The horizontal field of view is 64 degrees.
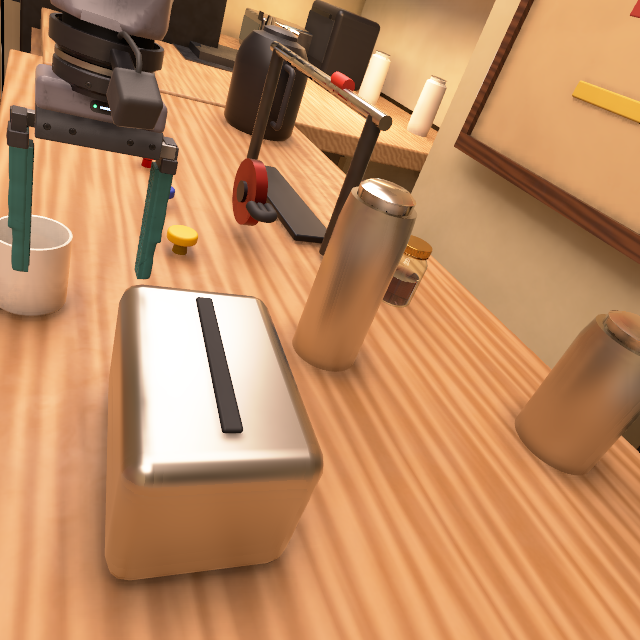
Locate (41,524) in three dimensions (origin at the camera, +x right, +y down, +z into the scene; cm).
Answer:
(-21.1, 15.5, 38.5)

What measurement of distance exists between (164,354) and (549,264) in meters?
1.283

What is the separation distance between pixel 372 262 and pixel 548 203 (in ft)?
3.146

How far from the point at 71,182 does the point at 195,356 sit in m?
0.622

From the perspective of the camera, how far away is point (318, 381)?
635 millimetres

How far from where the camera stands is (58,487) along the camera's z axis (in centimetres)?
41.3

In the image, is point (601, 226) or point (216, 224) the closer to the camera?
point (216, 224)

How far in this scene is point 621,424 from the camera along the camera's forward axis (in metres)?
0.600

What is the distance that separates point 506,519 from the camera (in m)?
0.545

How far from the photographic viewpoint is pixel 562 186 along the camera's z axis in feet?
4.318

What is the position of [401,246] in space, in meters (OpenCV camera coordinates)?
(0.093, -0.084, 0.578)

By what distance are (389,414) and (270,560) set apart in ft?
0.871

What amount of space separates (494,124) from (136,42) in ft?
4.632

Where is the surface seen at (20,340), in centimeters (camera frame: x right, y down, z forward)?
(-31.3, 2.1, 53.1)

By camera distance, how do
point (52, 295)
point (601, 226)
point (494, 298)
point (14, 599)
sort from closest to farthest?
1. point (14, 599)
2. point (52, 295)
3. point (601, 226)
4. point (494, 298)

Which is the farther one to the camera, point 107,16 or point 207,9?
point 207,9

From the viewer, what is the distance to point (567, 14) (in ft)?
4.308

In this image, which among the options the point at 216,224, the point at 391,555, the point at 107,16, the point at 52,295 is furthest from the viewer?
the point at 216,224

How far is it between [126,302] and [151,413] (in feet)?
0.451

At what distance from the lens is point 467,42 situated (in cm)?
246.1

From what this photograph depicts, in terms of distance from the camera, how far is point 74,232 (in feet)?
2.412

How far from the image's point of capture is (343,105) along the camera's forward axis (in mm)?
2339

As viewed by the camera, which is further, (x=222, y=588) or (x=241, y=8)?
(x=241, y=8)
